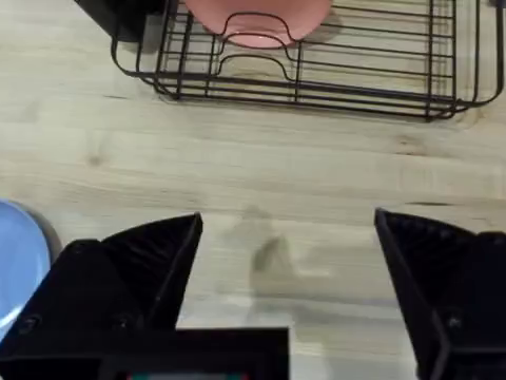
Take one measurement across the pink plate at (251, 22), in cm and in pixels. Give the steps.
Actual size ~ 14.1 cm
Opposite edges: (202, 24), (319, 24)
Size in pixels = 319 - 202 = 117 px
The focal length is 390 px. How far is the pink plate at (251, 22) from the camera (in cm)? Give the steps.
Depth = focal length * actual size / size in pixels = 390 * 14.1 / 117 = 47.0 cm
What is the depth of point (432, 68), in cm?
49.4
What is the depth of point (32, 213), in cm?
45.5
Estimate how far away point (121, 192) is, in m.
0.461
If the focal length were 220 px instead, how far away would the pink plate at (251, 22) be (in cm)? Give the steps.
Depth = focal length * actual size / size in pixels = 220 * 14.1 / 117 = 26.5 cm
